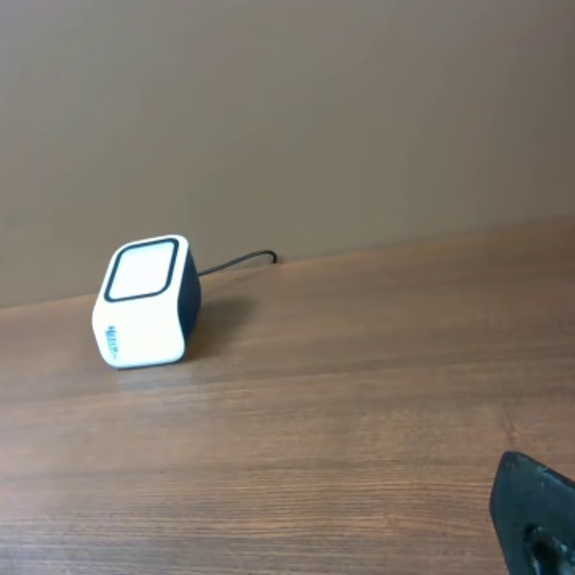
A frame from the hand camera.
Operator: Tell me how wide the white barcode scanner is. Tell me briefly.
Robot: Just about 10.4 cm.
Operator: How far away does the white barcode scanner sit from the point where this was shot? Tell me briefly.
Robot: The depth is 49.5 cm.
